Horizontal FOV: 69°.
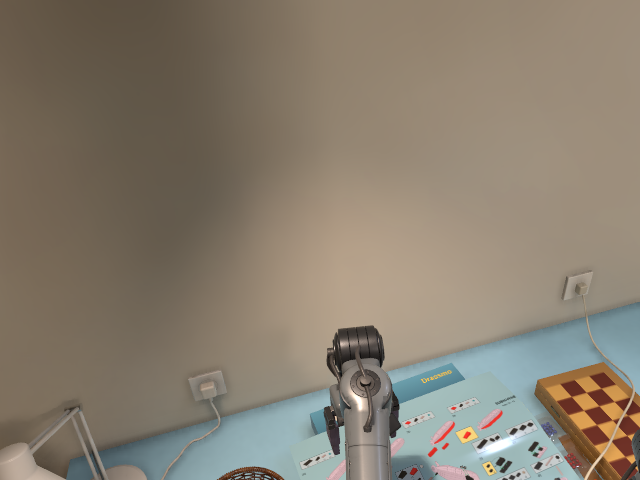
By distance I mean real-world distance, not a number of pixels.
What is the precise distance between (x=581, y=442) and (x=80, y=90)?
4.231 feet

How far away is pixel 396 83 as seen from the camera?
3.123 feet

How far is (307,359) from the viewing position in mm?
1264

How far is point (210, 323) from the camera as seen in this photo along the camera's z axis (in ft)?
3.676

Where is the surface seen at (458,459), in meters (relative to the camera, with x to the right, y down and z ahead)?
(0.314, 0.497, 1.064)

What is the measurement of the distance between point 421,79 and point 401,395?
0.782m

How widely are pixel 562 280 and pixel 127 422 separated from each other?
127.0 cm

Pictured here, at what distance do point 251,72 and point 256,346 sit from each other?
66.7 cm

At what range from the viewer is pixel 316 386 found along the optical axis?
1.325 meters

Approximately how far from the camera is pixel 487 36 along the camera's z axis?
3.132 ft

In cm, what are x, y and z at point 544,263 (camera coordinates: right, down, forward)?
(63.4, 6.6, 132.7)

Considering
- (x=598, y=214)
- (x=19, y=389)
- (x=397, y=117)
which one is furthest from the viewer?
(x=598, y=214)

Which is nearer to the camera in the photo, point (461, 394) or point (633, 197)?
point (461, 394)

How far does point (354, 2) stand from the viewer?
855mm

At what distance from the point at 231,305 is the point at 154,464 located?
0.459 metres

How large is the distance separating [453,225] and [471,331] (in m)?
0.391

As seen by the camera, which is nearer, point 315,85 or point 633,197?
point 315,85

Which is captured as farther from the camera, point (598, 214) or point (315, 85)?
point (598, 214)

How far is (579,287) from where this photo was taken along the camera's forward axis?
137.6 cm

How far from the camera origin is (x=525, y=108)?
1062mm

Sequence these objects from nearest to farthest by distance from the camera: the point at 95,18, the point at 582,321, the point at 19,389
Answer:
the point at 95,18, the point at 19,389, the point at 582,321

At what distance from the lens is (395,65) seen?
0.933m

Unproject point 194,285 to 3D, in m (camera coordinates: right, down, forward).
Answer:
(-0.283, 0.102, 1.057)
